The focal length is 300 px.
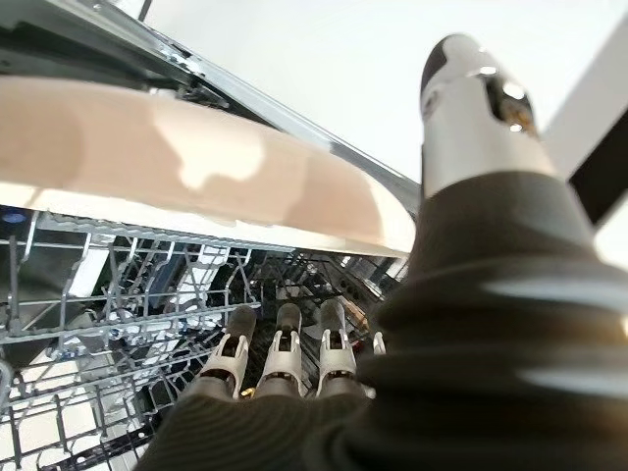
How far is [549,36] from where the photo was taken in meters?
0.172

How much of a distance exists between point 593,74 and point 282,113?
0.228 metres

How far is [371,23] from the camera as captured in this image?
0.771ft

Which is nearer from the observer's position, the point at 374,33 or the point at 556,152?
the point at 556,152

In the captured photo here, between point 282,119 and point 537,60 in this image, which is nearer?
point 537,60

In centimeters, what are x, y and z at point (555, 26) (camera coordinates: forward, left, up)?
(17.0, -14.0, 12.3)

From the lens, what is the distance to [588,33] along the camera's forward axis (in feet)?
0.531

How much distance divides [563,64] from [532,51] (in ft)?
0.063

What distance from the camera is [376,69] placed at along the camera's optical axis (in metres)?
0.233

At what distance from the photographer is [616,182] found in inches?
6.07

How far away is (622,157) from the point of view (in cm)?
15.3

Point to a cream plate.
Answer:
[196, 167]

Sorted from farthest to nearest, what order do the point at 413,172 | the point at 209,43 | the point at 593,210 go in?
1. the point at 209,43
2. the point at 413,172
3. the point at 593,210

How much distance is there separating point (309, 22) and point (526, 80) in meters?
0.188

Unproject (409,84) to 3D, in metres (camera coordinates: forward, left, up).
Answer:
(0.217, -0.070, 0.113)

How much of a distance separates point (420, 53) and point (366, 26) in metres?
0.055

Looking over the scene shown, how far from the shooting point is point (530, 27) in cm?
17.7

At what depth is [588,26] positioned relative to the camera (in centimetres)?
16.2
